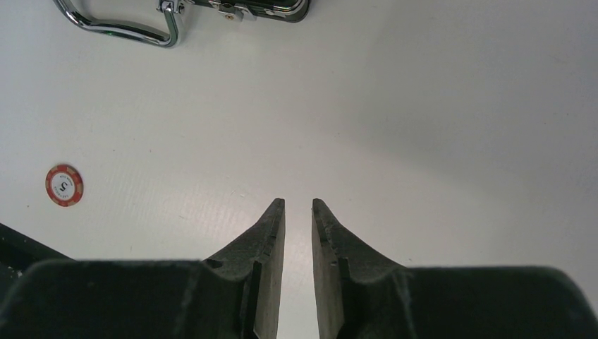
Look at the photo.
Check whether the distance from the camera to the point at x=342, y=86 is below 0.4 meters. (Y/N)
Y
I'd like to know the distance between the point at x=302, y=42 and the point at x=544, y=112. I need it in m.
0.177 meters
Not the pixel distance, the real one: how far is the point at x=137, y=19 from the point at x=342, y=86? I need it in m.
0.181 meters
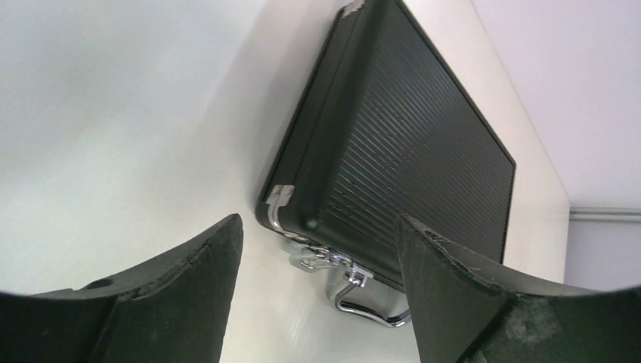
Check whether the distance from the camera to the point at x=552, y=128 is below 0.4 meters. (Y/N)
N
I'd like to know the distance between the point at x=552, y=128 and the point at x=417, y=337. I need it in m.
0.717 meters
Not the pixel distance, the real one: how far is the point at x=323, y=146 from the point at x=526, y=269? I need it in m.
0.583 meters
